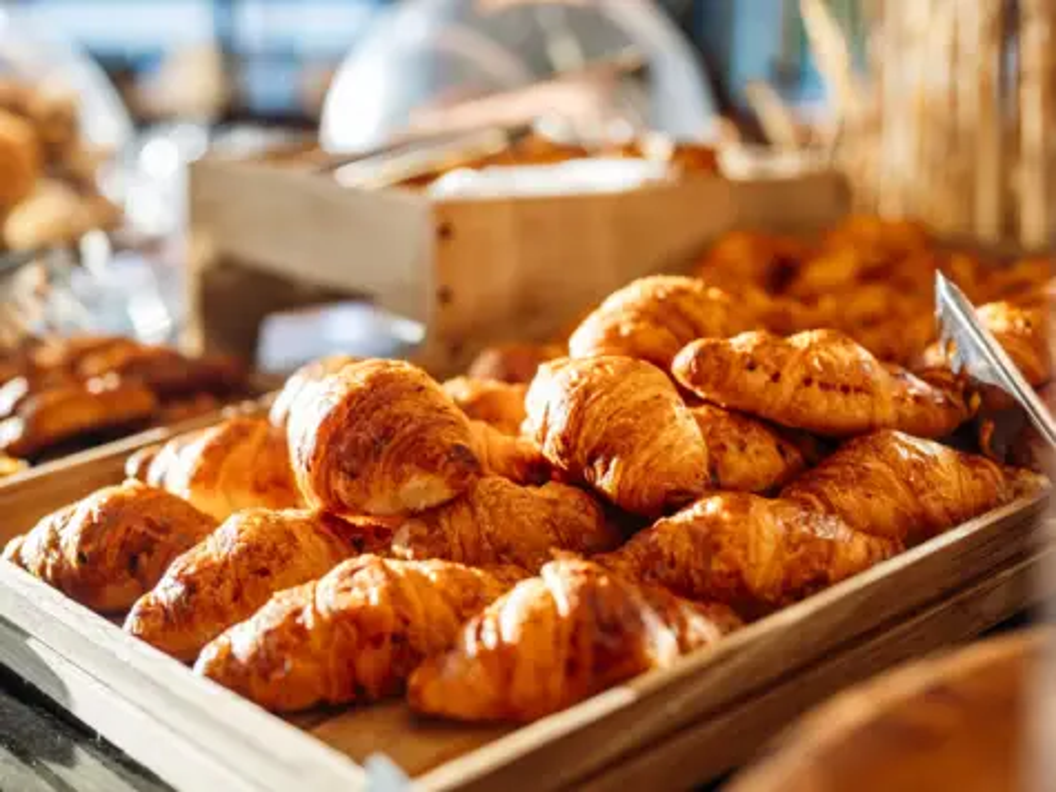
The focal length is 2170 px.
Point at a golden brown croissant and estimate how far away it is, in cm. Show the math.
Position in the image: (559, 644)
Opposite edges: (407, 693), (723, 608)
Size in pixels = √((723 - 407)² + (693 - 608)²) = 327 px
Physical size ≈ 12.3 cm
Distance = focal length · physical size / size in pixels = 2170 · 12.3 / 327 = 81.6 cm
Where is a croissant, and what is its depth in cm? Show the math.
Position in the image: (350, 632)
Opposite edges: (203, 675), (521, 572)
Size in pixels = √((521 - 203)² + (675 - 572)²) = 334 px
Physical size ≈ 13.1 cm
Distance = focal length · physical size / size in pixels = 2170 · 13.1 / 334 = 85.1 cm
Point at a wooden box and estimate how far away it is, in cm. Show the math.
Position in the image: (456, 250)
Opposite edges: (194, 268), (848, 205)
Size in pixels = √((848 - 194)² + (268 - 205)²) = 657 px
Physical size ≈ 44.6 cm
Distance = focal length · physical size / size in pixels = 2170 · 44.6 / 657 = 147.3 cm
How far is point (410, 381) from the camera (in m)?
0.94
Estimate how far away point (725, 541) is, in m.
0.88
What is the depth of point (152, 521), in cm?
98.0
